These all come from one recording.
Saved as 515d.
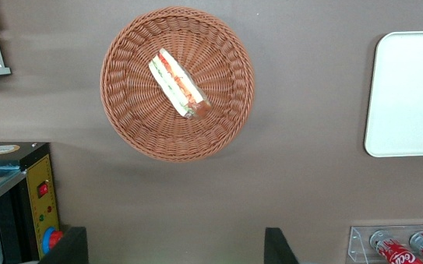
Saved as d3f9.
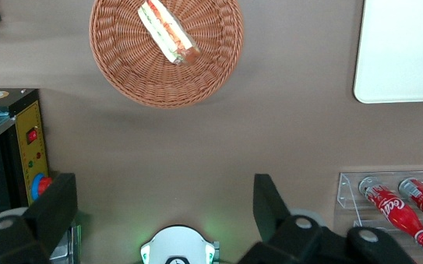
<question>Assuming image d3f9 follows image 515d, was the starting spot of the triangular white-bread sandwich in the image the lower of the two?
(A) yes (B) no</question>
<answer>A</answer>
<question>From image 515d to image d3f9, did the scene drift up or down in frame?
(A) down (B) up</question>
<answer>B</answer>
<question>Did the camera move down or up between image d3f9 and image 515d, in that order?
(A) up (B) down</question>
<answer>A</answer>
